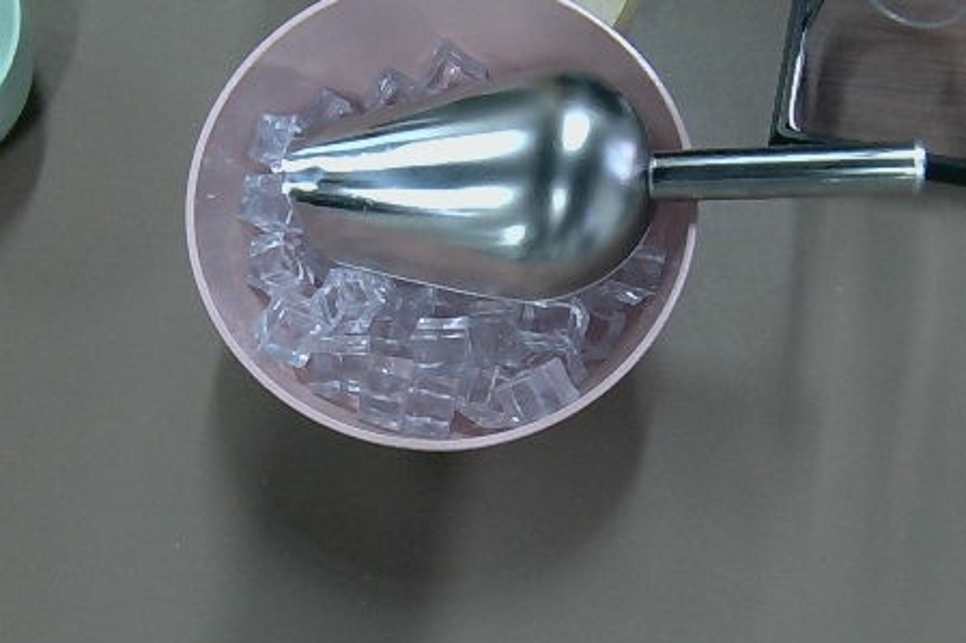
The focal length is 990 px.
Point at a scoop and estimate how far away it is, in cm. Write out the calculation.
Pixel: (515, 190)
Edges: (580, 74), (625, 256)
Size in pixels = sqrt((625 - 580)^2 + (256 - 74)^2) = 187 px
Actual size: about 7.0 cm
Distance = focal length * actual size / size in pixels = 990 * 7.0 / 187 = 37.1 cm
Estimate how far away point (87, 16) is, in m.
0.511
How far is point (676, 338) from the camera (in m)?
0.468
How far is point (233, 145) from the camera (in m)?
0.408
